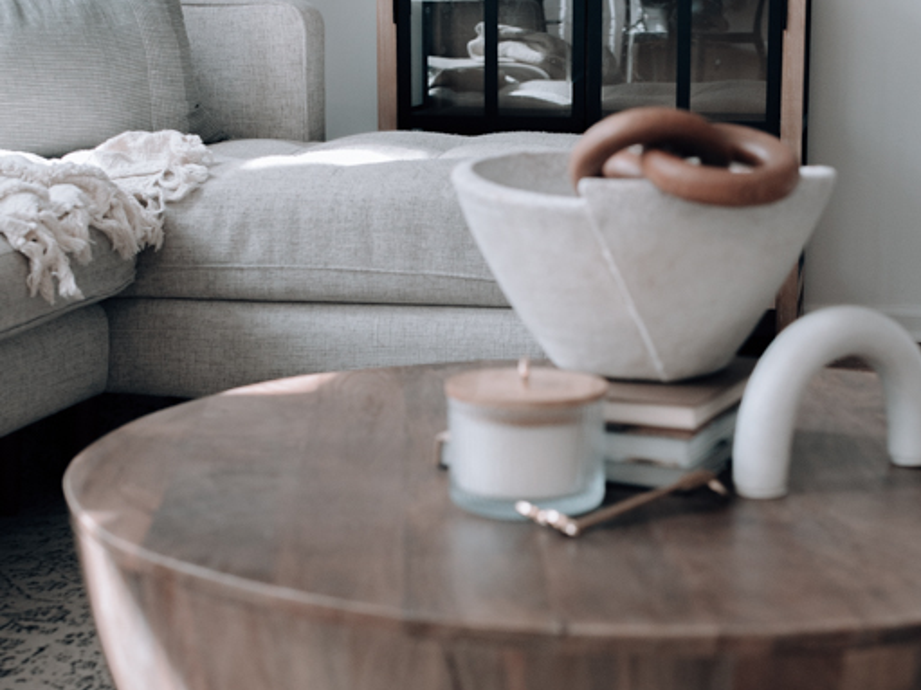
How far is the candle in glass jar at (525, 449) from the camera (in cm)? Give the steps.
Edges: (444, 437), (604, 437)
Actual size ≈ 10.6 cm
Apparent size = 604 − 444 = 160 px
Focal length ≈ 1430 px
Depth = focal length × actual size / apparent size = 1430 × 10.6 / 160 = 94.7 cm
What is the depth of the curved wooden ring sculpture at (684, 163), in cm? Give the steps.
Edges: (576, 145), (799, 177)
Actual size ≈ 15.8 cm
Apparent size = √((799 − 576)² + (177 − 145)²) = 225 px
Depth = focal length × actual size / apparent size = 1430 × 15.8 / 225 = 100.4 cm
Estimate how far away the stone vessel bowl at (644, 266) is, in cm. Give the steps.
Edges: (451, 182), (826, 206)
Actual size ≈ 26.6 cm
Apparent size = √((826 − 451)² + (206 − 182)²) = 376 px
Depth = focal length × actual size / apparent size = 1430 × 26.6 / 376 = 101.2 cm
